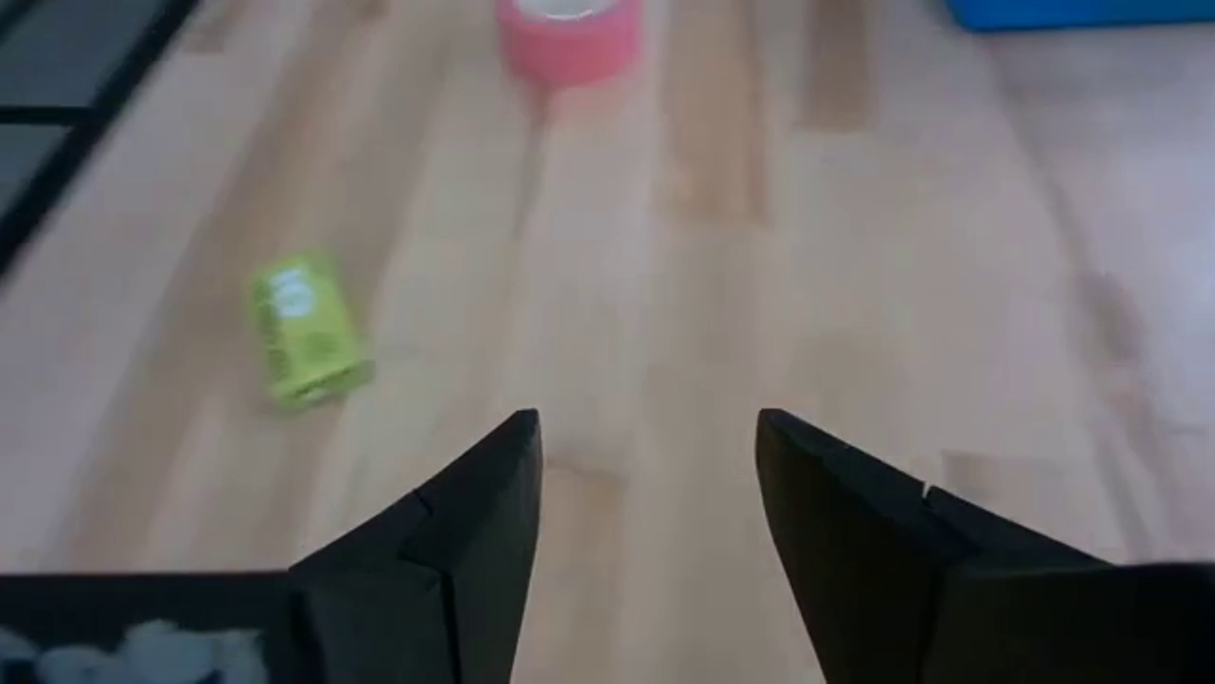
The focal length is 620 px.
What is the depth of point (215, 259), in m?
0.221
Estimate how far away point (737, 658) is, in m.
0.150
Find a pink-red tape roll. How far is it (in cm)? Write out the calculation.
Pixel: (572, 50)
Endpoints: (502, 43), (638, 43)
Span in pixels = 638 - 502 = 136 px
True span: about 5.7 cm
Distance from the camera = focal length * true span / span in pixels = 620 * 5.7 / 136 = 26.0 cm
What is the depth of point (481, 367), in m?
0.194
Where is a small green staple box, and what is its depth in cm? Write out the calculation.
Pixel: (317, 361)
Endpoints: (263, 345), (348, 312)
Span in pixels = sqrt((348 - 263)^2 + (345 - 312)^2) = 91 px
True span: about 2.7 cm
Distance from the camera = focal length * true span / span in pixels = 620 * 2.7 / 91 = 18.4 cm
